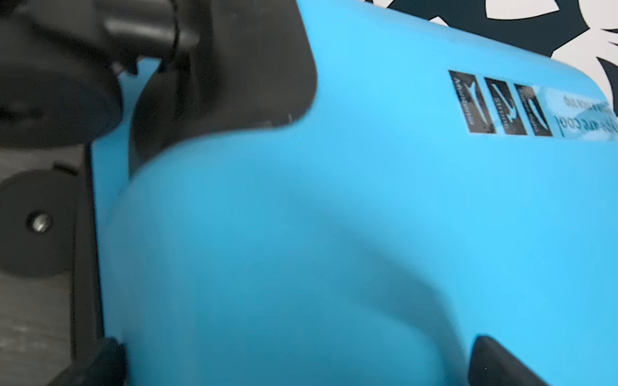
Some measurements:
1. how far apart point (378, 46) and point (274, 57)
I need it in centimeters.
It comes to 5.1 centimeters.
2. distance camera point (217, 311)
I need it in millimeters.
Approximately 85 millimeters.
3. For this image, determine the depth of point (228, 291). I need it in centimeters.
Looks like 8.6 centimeters.
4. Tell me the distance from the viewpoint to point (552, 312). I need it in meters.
Roughly 0.142 meters from the viewpoint.
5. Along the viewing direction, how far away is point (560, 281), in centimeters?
About 15.0 centimeters.
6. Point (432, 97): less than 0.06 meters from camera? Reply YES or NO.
NO
